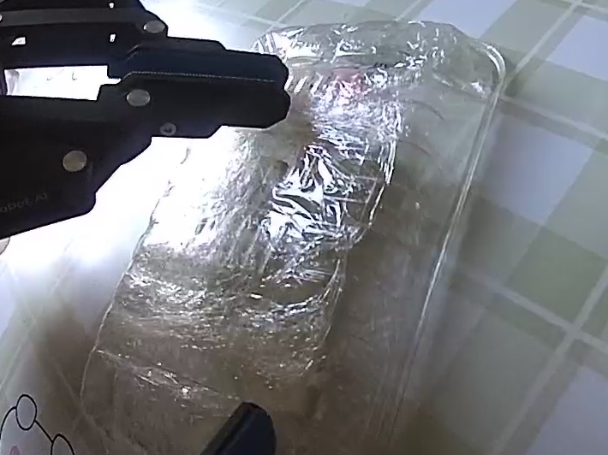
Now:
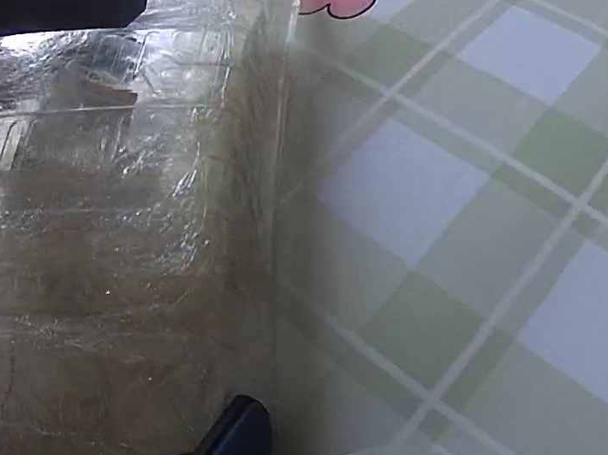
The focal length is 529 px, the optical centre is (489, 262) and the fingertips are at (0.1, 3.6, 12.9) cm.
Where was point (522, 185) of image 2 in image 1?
[516, 316]
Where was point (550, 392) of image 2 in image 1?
out of view
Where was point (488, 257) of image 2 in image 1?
[487, 393]
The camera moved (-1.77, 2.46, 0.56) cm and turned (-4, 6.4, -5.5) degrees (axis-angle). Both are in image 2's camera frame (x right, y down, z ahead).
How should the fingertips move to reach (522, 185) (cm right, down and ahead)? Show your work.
Same point in image 1: (516, 316)
Lens distortion: small
Without the rotation = (516, 316) rotated by (4, -6.4, 5.5) degrees = (453, 278)
Parallax in y = 278 - 185 = 93 px
Pixels from centre = 278 - 262 = 16 px
Depth = (focal length * move down - pixels from centre * move ahead) / parallax = (529 * 2.46 - 16 * 0.56) / 93 = (1301.34 - 8.96) / 93 = 1292.38 / 93 = 13.9 cm
Right of the camera = (x - centre x) * depth / focal length = (522 - 489) * 13.9 / 529 = 0.9 cm
Down from the camera = (y - centre y) * depth / focal length = (185 - 262) * 13.9 / 529 = -2.0 cm
Offset = (right, down, depth) - fingertips = (0.9, -2.0, 13.9) - (0.1, 3.6, 12.9) = (0.8, -5.6, 1.0) cm
Would the fingertips close on that exact spot? no
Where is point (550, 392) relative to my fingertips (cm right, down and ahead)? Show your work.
Same point in image 1: out of view, so can't triangulate
Estimated depth ≈ 11.7 cm
Right of the camera = (x - centre x) * depth / focal length = (550 - 489) * 11.7 / 529 = 1.3 cm
Down from the camera = (y - centre y) * depth / focal length = (392 - 262) * 11.7 / 529 = 2.9 cm
Offset = (right, down, depth) - fingertips = (1.3, 2.9, 11.7) - (0.1, 3.6, 12.9) = (1.2, -0.7, -1.2) cm
Would the fingertips close on that exact spot? yes
